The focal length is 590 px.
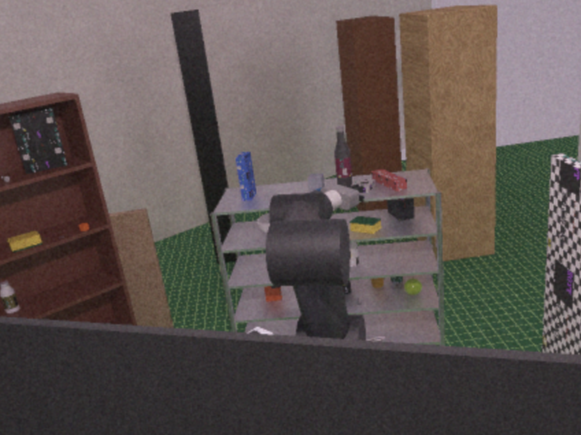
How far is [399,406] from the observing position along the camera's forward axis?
343 millimetres

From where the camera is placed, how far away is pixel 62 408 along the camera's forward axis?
1.435 feet

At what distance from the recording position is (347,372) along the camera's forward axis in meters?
0.346

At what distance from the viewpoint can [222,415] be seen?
1.276 ft

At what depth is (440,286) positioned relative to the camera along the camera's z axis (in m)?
2.240

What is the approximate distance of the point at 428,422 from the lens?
13.41 inches

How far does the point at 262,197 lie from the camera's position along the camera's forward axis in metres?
2.326

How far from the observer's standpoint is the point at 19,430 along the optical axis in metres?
0.464

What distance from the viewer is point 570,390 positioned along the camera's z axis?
0.306 m
